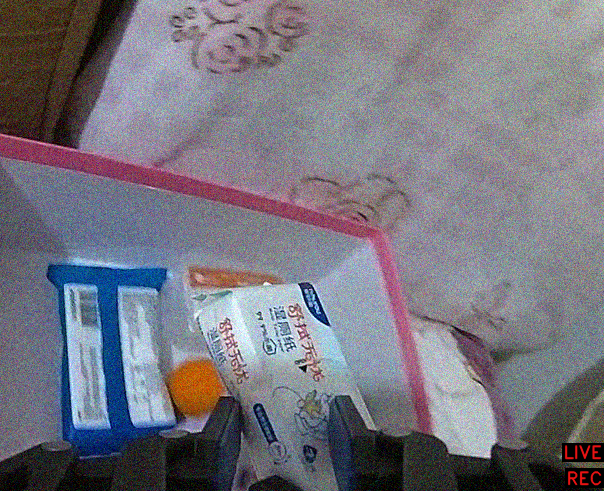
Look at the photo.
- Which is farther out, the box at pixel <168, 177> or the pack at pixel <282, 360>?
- The box.
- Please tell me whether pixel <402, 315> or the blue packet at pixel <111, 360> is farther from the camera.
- Pixel <402, 315>.
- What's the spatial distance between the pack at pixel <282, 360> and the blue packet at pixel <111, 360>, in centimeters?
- Around 19.0 centimetres.
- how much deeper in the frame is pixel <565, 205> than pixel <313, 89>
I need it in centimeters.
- Around 12.3 centimetres.
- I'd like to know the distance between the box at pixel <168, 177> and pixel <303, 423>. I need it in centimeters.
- Around 19.1 centimetres.
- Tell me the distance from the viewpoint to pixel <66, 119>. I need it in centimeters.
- Around 32.7 centimetres.
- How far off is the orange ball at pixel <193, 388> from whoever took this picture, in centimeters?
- Around 32.0 centimetres.
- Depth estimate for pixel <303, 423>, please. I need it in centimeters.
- Around 15.3 centimetres.
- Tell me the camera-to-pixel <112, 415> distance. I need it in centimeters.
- Around 29.4 centimetres.
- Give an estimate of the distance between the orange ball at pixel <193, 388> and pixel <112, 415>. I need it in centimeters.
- Around 5.4 centimetres.
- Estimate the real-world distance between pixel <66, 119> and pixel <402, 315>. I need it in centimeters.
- Around 26.4 centimetres.
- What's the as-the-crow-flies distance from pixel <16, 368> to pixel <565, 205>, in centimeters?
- Around 44.4 centimetres.
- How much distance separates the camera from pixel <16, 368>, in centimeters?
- Around 28.7 centimetres.
